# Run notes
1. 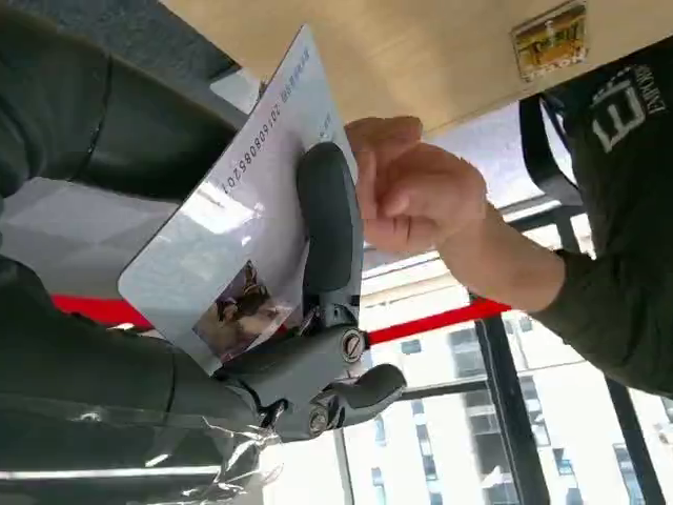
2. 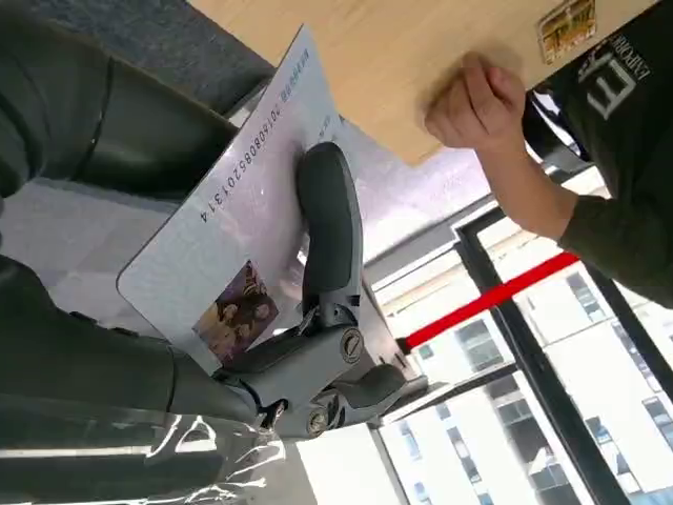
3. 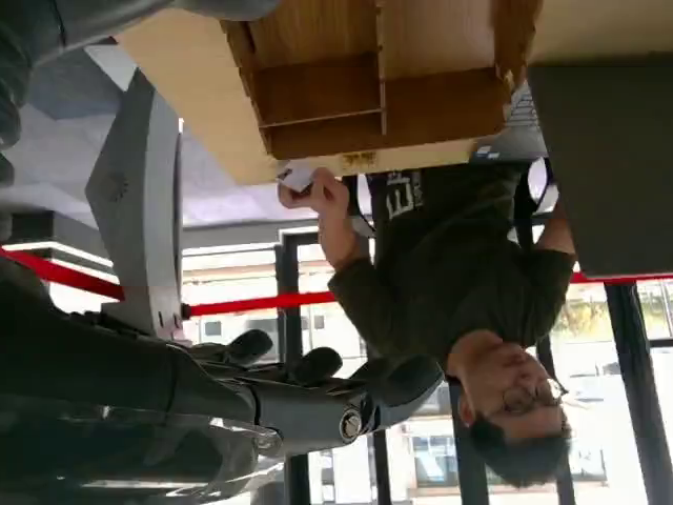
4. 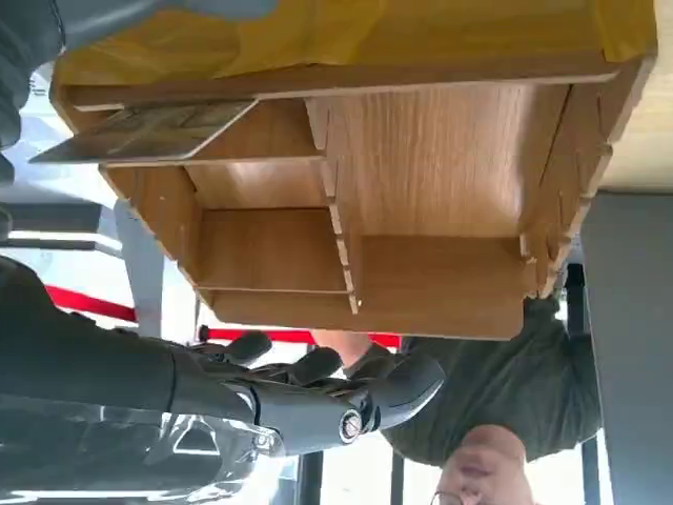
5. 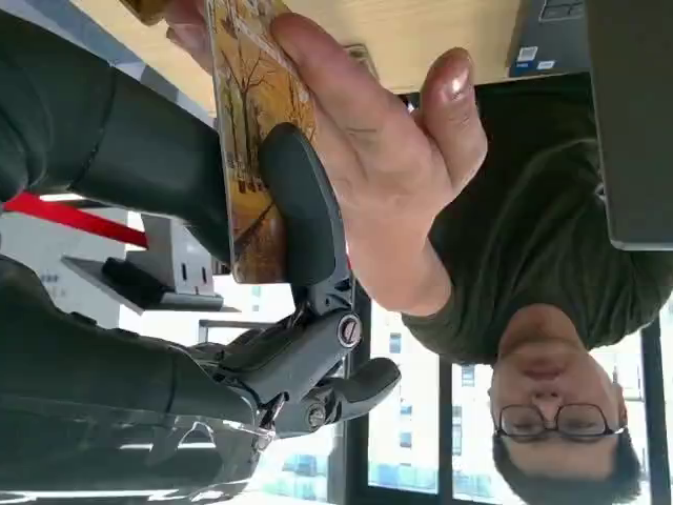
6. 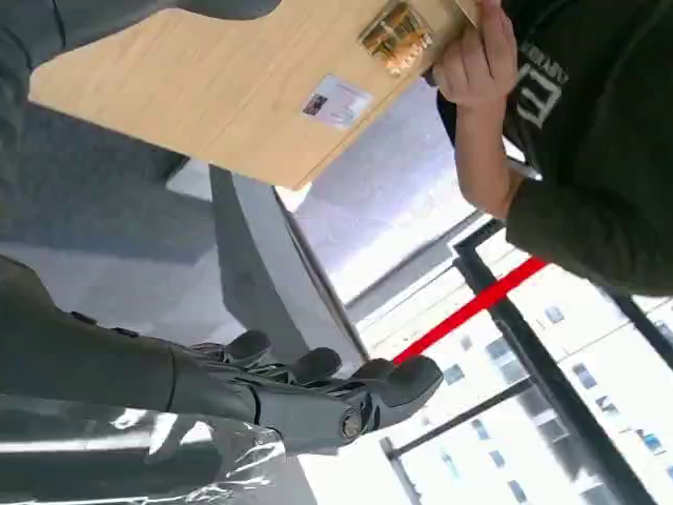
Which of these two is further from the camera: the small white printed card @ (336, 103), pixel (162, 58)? The small white printed card @ (336, 103), I'd say.
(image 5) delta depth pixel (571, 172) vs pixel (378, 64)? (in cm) My estimate is 34cm.
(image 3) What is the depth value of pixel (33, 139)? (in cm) 207cm or so.
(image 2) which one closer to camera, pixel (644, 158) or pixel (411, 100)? Going with pixel (411, 100).
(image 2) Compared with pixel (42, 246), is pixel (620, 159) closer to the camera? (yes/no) Yes
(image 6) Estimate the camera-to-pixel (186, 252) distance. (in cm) It's roughly 205cm from the lens.
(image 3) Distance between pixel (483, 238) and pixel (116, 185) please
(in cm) Looks like 110cm.
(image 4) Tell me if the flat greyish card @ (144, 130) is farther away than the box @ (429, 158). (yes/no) No
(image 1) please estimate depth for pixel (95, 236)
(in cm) It's 237cm away.
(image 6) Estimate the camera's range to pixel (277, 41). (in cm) It's roughly 41cm from the lens.
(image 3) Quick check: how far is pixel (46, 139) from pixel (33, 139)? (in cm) Straight line: 6cm.
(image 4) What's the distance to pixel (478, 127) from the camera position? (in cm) Estimated at 21cm.
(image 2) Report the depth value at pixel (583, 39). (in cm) Its depth is about 50cm.
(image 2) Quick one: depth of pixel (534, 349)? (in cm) 316cm or so.
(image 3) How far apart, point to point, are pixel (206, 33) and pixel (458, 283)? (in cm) Somewhere around 81cm.
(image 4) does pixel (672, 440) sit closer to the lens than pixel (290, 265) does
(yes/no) No
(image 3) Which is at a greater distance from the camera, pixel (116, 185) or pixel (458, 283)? Pixel (116, 185) is the more distant one.
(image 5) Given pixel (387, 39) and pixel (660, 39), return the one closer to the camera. It looks like pixel (660, 39) is nearer.
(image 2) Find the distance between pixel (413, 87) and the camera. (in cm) That's 46cm.
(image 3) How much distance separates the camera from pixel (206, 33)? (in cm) Approximately 42cm.
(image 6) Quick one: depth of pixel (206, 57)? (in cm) Roughly 39cm from the viewpoint.
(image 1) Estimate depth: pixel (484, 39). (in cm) Estimated at 39cm.
